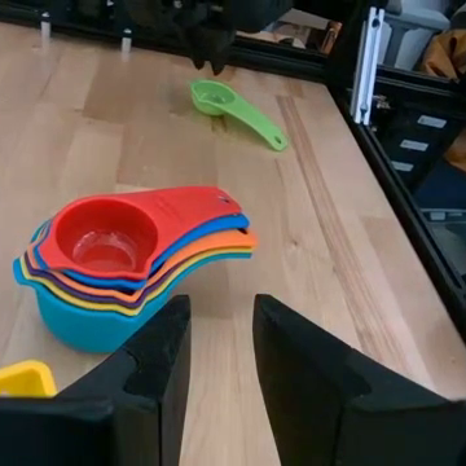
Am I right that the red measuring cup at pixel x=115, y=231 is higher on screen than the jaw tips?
yes
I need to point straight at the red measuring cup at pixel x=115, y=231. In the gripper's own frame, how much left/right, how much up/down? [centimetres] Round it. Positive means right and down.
-5, 3
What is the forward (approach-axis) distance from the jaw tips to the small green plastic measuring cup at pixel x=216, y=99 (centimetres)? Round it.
41
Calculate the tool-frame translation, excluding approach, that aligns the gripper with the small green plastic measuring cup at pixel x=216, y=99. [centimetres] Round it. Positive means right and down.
3, -4
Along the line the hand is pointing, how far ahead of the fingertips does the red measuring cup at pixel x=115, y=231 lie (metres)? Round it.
0.15
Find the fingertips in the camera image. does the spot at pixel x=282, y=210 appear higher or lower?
higher
